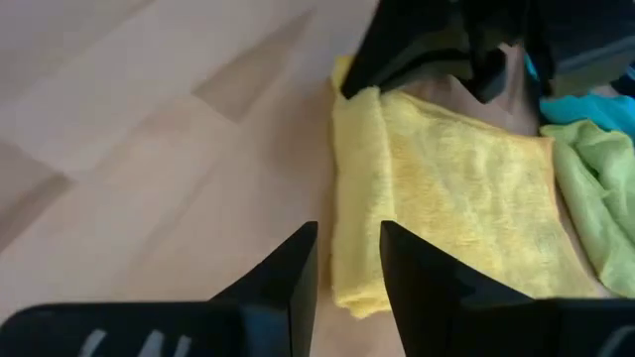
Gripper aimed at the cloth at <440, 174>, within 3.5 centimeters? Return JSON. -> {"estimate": false}
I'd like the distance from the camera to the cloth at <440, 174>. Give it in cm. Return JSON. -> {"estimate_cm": 20.4}
